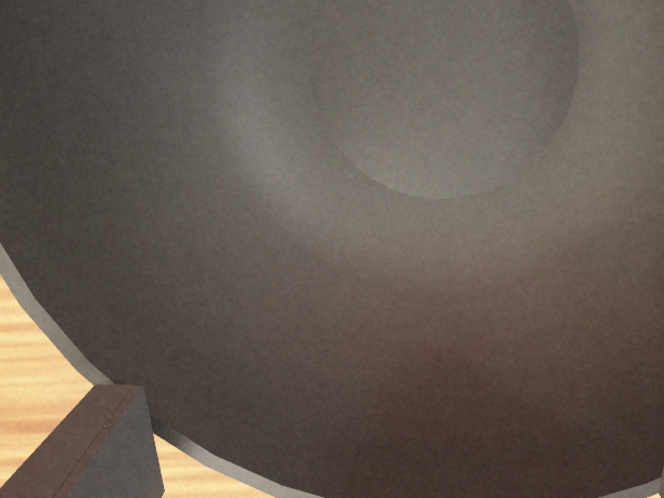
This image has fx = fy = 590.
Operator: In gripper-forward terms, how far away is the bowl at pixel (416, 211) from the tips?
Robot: 6.1 centimeters
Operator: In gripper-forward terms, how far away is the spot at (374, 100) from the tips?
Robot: 6.4 centimeters
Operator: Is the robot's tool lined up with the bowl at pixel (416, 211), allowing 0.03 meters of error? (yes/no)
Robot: Yes
